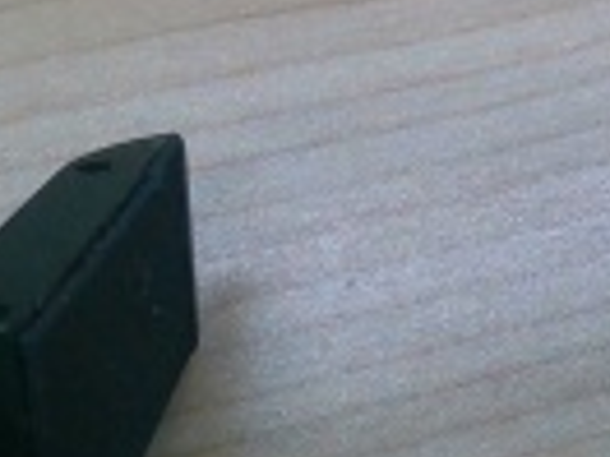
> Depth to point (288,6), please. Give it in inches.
5.2 inches.
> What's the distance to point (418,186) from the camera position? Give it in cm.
11.9 centimeters.
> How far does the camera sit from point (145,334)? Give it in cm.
8.6 centimeters.
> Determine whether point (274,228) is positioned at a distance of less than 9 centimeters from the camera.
No.
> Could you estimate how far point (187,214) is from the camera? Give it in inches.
3.7 inches.
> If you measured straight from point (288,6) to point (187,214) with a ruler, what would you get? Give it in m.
0.046 meters.
